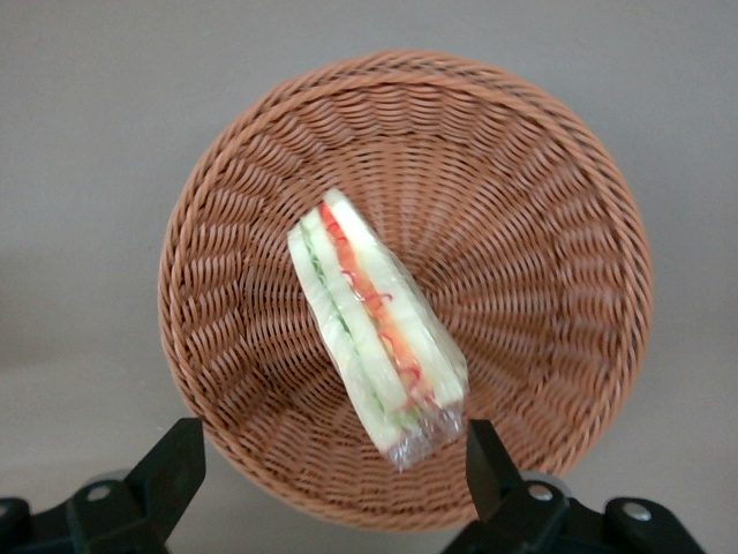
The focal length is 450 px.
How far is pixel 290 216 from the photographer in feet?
0.980

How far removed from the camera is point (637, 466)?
341 millimetres

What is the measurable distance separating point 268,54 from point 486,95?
148mm

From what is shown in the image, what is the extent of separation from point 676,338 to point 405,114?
0.251m

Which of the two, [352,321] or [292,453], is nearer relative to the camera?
[352,321]

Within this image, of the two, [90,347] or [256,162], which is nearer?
[256,162]

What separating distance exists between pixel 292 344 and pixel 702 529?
350 millimetres

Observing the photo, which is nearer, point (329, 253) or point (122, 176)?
point (329, 253)

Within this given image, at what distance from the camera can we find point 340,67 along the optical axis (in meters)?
0.237

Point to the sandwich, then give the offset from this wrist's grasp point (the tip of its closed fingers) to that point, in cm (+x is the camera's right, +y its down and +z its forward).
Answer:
(375, 330), offset (1.4, -2.9, 5.7)

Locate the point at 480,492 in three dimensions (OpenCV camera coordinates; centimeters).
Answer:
(3.1, 6.0, 12.8)

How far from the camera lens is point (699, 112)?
11.51 inches

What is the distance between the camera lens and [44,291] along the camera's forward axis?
323 mm

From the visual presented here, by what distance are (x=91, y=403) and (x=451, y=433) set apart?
28.6 centimetres

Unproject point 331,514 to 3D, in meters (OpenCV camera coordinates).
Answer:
(-0.026, 0.150, 0.290)

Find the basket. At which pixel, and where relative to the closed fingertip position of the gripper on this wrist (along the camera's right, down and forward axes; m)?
[542, 230], offset (0.125, -0.087, 0.132)

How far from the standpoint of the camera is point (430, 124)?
275 mm

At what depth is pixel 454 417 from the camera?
20.0cm

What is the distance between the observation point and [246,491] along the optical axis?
0.351m
